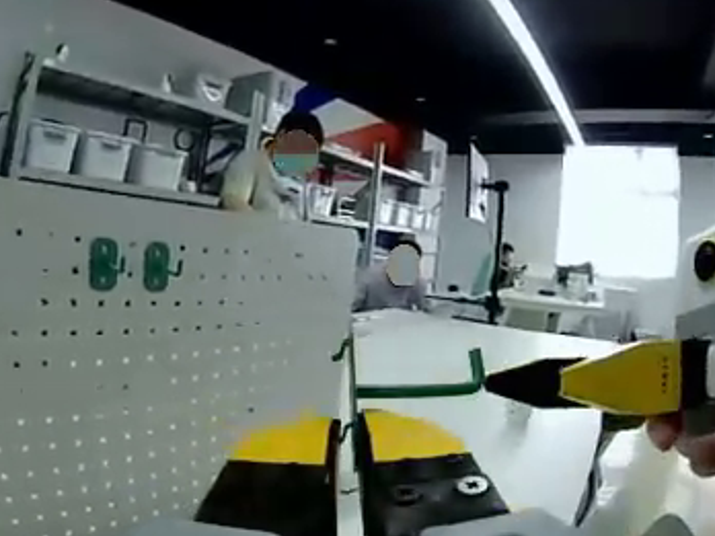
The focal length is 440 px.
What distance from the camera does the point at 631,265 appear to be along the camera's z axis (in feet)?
16.284

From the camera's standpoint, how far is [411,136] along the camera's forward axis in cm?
534.2

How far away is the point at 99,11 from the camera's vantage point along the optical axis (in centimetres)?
217.6

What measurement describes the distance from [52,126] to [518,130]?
555.5 centimetres

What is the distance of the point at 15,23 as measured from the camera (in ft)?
5.611

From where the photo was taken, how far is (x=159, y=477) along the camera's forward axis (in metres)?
0.371

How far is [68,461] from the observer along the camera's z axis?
292 millimetres

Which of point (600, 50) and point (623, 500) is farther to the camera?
point (600, 50)

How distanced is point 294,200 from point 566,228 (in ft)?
15.272

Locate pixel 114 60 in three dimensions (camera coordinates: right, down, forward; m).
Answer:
(-1.654, -1.361, 2.365)

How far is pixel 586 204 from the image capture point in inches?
208.91

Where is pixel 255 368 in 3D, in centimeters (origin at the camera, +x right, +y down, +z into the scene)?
(-11.1, 11.3, 46.5)

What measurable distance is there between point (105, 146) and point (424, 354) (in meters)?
1.870

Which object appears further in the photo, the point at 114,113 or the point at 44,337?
the point at 114,113

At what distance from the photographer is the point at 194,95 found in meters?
2.527

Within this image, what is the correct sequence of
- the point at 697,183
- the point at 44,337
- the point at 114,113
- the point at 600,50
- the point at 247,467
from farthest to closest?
the point at 697,183
the point at 600,50
the point at 114,113
the point at 44,337
the point at 247,467

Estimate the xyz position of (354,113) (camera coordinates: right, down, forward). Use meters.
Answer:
(-0.029, -1.743, 4.733)

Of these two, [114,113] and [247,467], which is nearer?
[247,467]

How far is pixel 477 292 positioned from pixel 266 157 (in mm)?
1355

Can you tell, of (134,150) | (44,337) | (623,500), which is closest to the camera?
(44,337)

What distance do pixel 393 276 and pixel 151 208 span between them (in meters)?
2.165

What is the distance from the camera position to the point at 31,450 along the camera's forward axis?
263 millimetres

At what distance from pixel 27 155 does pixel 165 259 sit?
1927 millimetres
